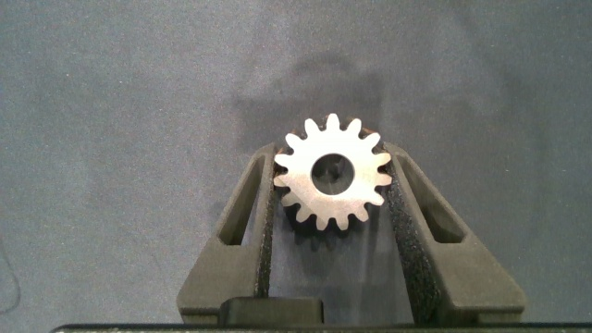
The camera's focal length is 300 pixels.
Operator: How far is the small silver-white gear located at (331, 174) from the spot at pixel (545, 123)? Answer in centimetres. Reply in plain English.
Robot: Straight-line distance, the small silver-white gear located at (331, 174) to the spot at pixel (545, 123): 9.4 centimetres.
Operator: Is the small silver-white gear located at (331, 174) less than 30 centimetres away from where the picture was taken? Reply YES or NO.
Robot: YES.
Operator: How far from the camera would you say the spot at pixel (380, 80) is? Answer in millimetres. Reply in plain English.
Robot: Along the camera's viewing axis, the spot at pixel (380, 80) is 124 millimetres out.
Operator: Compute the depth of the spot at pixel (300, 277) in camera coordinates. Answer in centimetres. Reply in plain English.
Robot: The depth of the spot at pixel (300, 277) is 14.2 centimetres.
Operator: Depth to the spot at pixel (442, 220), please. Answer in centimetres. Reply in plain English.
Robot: Looking through the camera, the spot at pixel (442, 220) is about 8.6 centimetres away.
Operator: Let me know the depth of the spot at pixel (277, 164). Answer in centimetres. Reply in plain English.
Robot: Seen from the camera, the spot at pixel (277, 164) lies at a depth of 11.3 centimetres.
